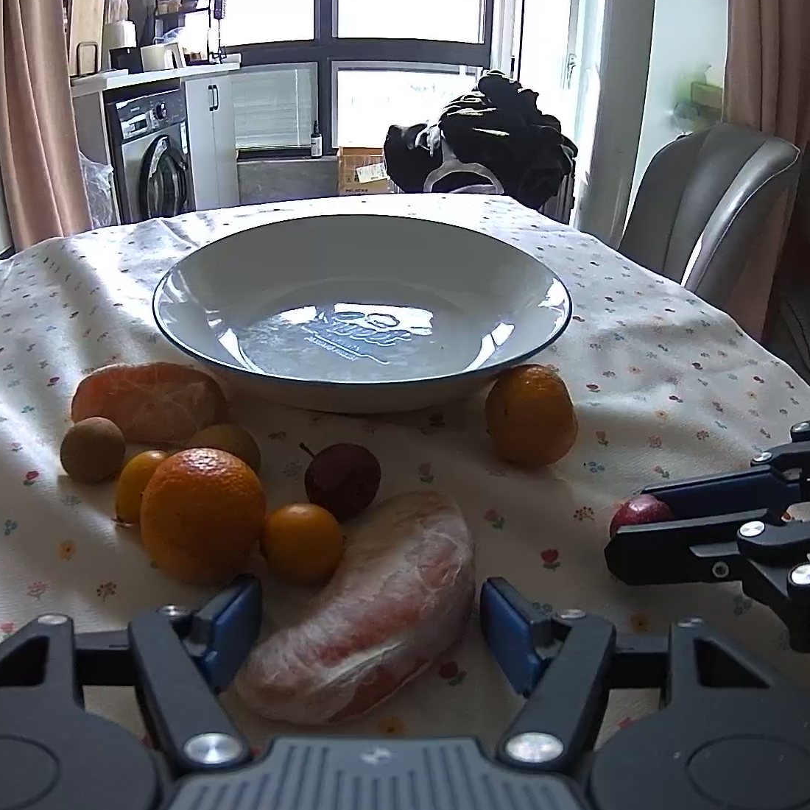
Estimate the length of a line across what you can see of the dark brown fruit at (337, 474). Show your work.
Physical span ≈ 2.5 cm
Edges: (313, 458), (373, 498)
Apparent span = sqrt((373 - 313)^2 + (498 - 458)^2) = 72 px
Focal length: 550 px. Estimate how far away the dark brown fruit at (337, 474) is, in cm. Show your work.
Distance = focal length * physical span / apparent span = 550 * 2.5 / 72 = 19.1 cm
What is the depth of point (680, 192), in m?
0.973
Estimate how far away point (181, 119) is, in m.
1.692
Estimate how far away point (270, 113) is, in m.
2.383
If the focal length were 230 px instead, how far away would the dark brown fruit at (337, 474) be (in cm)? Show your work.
Distance = focal length * physical span / apparent span = 230 * 2.5 / 72 = 8.0 cm
